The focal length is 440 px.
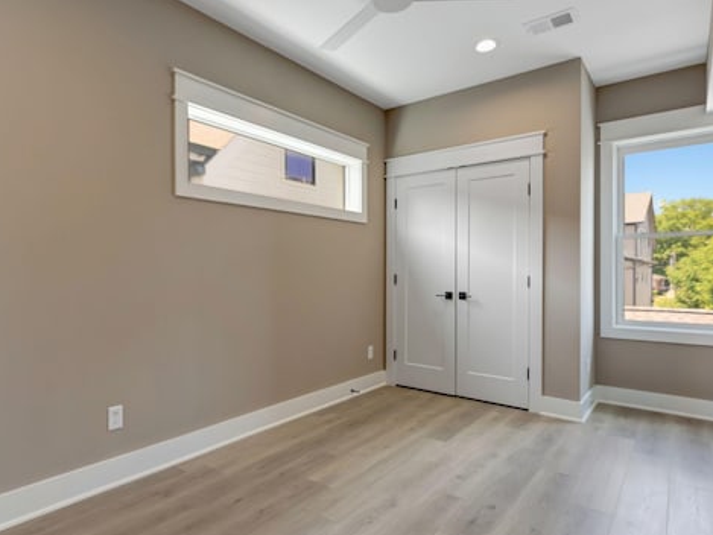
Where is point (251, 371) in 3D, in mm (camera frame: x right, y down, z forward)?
(-778, 763, 3181)

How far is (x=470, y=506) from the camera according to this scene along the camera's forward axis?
2.27 metres

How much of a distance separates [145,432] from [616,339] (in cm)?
393

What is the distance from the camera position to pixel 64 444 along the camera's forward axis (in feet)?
7.07

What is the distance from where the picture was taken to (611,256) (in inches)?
165

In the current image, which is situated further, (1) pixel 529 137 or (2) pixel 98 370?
(1) pixel 529 137

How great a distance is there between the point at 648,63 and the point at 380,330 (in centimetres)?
324

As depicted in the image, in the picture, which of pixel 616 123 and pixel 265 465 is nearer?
pixel 265 465

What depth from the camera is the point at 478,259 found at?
4165 mm

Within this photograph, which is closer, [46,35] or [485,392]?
[46,35]

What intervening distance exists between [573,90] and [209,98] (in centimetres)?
284

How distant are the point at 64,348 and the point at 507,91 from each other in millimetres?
3876

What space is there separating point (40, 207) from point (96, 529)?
1556mm

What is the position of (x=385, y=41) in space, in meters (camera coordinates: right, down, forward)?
(0.20, -1.68, 3.36)

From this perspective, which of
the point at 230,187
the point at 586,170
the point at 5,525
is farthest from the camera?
the point at 586,170

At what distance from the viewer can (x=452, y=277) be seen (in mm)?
4304

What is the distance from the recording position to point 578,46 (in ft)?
11.5

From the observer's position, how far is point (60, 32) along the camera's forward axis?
218 cm

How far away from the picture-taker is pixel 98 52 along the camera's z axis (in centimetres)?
234

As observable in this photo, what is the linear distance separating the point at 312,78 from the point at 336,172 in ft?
2.90

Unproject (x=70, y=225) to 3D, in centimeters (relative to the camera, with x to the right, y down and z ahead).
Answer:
(-149, -22, 220)

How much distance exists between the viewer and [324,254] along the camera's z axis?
389 cm

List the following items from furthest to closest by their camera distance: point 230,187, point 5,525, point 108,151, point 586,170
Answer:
point 586,170
point 230,187
point 108,151
point 5,525
